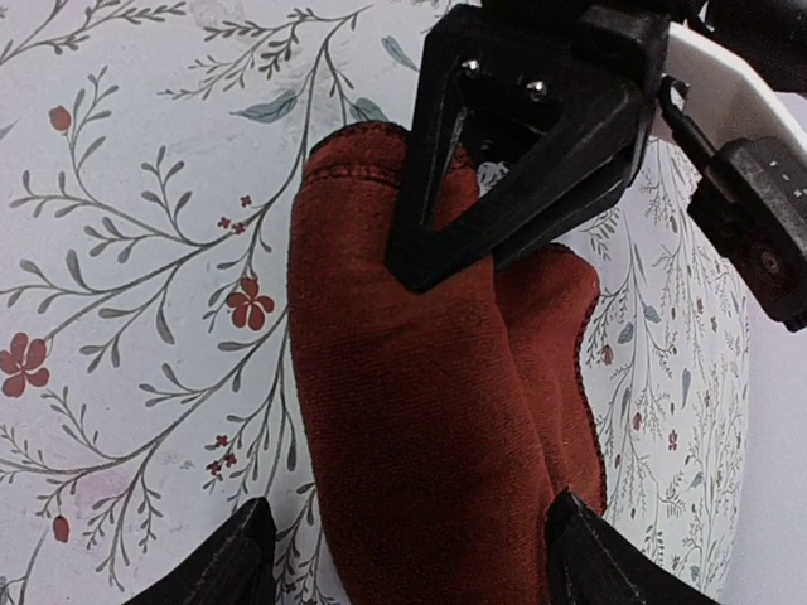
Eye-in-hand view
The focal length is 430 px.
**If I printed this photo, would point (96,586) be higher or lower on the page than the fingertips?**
Lower

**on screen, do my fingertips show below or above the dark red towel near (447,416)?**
Below

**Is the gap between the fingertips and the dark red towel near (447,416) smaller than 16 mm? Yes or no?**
No

